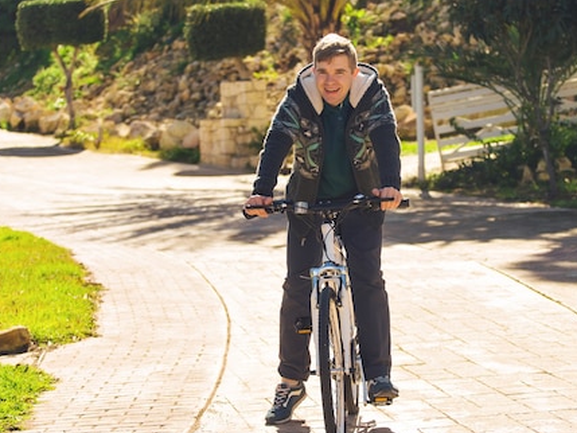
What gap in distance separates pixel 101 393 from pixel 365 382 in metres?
1.69

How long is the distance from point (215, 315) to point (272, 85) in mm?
17760

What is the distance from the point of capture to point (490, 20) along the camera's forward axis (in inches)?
605

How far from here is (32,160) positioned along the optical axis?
24.6m

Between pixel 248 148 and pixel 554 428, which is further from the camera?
pixel 248 148

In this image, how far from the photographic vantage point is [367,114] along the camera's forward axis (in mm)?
5723

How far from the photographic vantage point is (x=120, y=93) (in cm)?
2978

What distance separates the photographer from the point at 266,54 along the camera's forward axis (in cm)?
2874

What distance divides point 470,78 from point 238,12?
29.7ft

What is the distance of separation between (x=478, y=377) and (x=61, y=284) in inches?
180

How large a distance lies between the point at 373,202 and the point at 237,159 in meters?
17.4

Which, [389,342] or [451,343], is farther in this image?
[451,343]

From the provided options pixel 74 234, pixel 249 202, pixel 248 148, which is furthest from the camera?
pixel 248 148

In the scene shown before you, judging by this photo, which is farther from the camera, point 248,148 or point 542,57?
point 248,148

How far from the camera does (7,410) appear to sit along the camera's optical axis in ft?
20.8

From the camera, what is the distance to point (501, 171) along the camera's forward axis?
58.0 feet

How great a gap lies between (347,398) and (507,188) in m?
11.9

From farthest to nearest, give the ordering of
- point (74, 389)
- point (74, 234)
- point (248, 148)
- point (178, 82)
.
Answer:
1. point (178, 82)
2. point (248, 148)
3. point (74, 234)
4. point (74, 389)

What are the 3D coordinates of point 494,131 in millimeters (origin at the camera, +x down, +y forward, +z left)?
(-1221, 18559, -2941)

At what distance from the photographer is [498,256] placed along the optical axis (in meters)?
11.4

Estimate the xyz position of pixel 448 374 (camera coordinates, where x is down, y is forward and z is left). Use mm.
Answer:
(849, 6983, -860)

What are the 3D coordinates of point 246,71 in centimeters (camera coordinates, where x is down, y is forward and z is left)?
(-309, 2781, 89)

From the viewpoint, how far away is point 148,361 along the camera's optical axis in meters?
7.68
